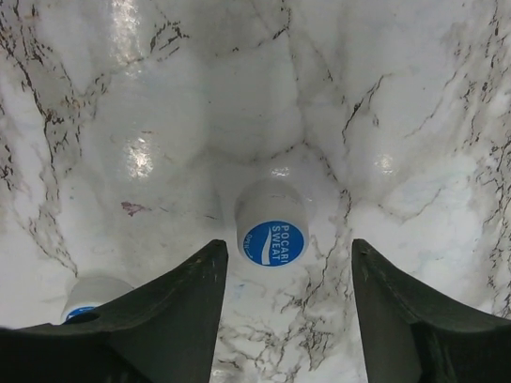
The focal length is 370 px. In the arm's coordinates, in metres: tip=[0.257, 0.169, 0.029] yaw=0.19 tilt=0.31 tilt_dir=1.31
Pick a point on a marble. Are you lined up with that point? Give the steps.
Marble: pixel (435, 98)
Spot straight below the gripper: (288, 247)
Error right in the picture ≈ 0.059 m
Error up in the picture ≈ 0.054 m
Picture right, in the arm's axes = (cos(yaw), sin(yaw)) = (cos(0.19), sin(0.19)) = (0.982, 0.189)
Picture up, in the arm's axes = (-sin(yaw), cos(yaw)) = (-0.189, 0.982)
Move = error right × picture right + error up × picture up = 0.059 × (0.982, 0.189) + 0.054 × (-0.189, 0.982) = (0.048, 0.064) m
Goal = tip + move = (0.257, 0.169) + (0.048, 0.064) = (0.305, 0.233) m
Length of the move = √(0.048² + 0.064²) = 0.080 m
Lined up (within 0.02 m)? 0.080 ≥ 0.02, so no
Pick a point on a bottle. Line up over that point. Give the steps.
Bottle: pixel (90, 293)
Spot straight below the gripper: (288, 247)
Error right in the picture ≈ -0.088 m
Error up in the picture ≈ -0.026 m
Picture right, in the arm's axes = (cos(yaw), sin(yaw)) = (cos(0.19), sin(0.19)) = (0.982, 0.189)
Picture up, in the arm's axes = (-sin(yaw), cos(yaw)) = (-0.189, 0.982)
Move = error right × picture right + error up × picture up = -0.088 × (0.982, 0.189) + (-0.026) × (-0.189, 0.982) = (-0.082, -0.042) m
Goal = tip + move = (0.257, 0.169) + (-0.082, -0.042) = (0.175, 0.127) m
Length of the move = √((-0.082)² + (-0.042)²) = 0.092 m
Lined up before moving (within 0.02 m)? 0.092 ≥ 0.02, so no
